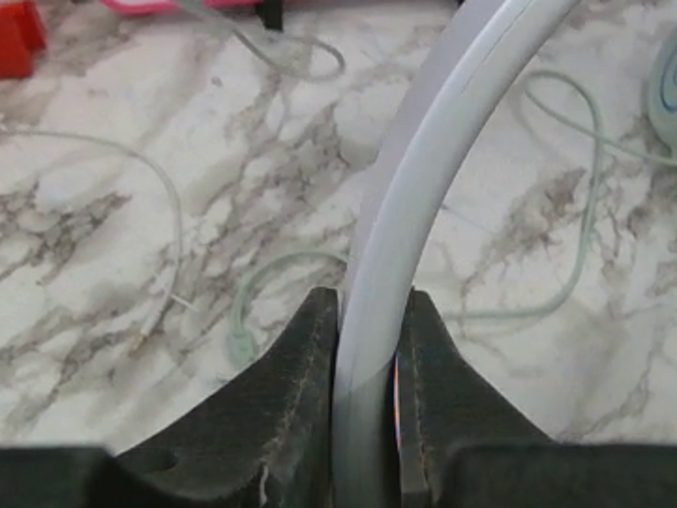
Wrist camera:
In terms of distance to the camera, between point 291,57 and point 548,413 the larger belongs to point 291,57.
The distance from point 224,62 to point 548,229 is 10 in.
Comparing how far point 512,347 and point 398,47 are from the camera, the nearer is point 512,347.
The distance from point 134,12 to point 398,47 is 7 in.
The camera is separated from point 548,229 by 21 in.
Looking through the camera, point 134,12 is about 22 in away.
